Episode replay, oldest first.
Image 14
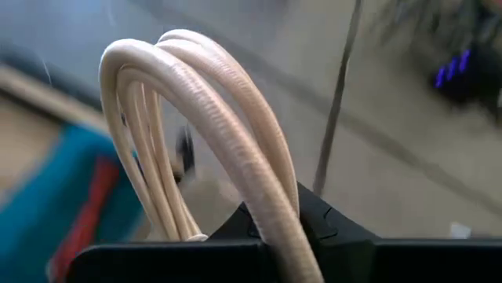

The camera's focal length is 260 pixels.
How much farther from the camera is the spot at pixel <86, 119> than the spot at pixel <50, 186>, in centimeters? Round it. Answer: 6 centimeters.
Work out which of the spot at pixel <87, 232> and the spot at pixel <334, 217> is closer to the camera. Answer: The spot at pixel <334, 217>.
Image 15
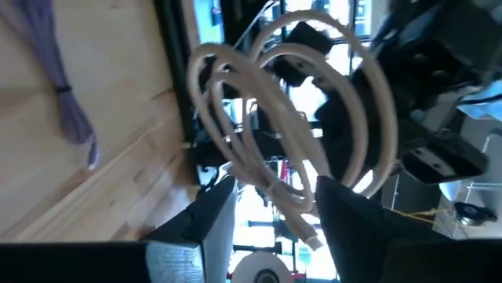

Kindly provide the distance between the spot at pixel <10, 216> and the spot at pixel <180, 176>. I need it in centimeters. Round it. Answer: 31 centimeters.
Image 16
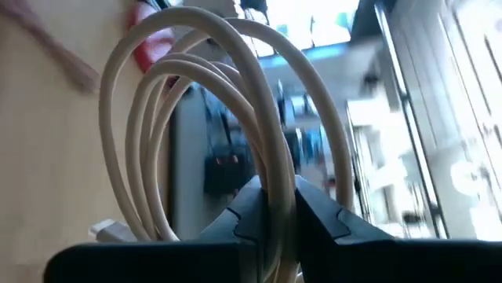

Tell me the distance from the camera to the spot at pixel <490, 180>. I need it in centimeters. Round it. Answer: 220 centimeters.
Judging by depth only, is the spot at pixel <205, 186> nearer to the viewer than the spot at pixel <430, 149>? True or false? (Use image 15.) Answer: False.
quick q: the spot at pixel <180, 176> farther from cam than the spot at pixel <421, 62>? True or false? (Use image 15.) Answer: True.
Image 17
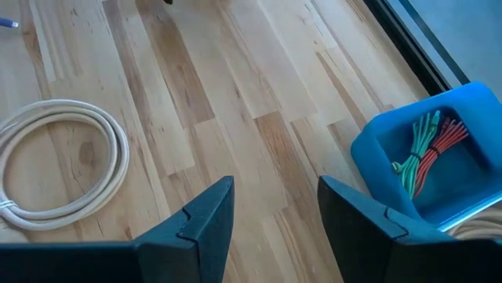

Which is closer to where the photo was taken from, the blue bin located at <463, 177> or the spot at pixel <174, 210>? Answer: The spot at pixel <174, 210>.
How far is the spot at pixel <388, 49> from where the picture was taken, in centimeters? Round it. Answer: 41 centimeters.
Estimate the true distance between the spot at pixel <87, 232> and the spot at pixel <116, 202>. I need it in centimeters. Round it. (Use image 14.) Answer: 5 centimeters.
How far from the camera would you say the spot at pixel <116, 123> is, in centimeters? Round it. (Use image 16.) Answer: 43 centimeters.
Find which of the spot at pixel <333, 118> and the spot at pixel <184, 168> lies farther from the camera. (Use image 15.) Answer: The spot at pixel <184, 168>.
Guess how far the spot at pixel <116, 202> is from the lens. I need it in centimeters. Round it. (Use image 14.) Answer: 35 centimeters.
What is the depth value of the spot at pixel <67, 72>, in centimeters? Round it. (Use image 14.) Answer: 46 centimeters.
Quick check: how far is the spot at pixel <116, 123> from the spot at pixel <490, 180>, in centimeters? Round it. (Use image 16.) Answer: 291 centimeters.
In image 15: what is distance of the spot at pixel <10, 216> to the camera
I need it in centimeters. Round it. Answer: 22 centimeters.
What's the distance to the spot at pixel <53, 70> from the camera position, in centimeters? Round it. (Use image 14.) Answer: 44 centimeters.
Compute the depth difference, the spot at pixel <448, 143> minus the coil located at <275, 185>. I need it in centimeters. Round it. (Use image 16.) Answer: 266 centimeters.
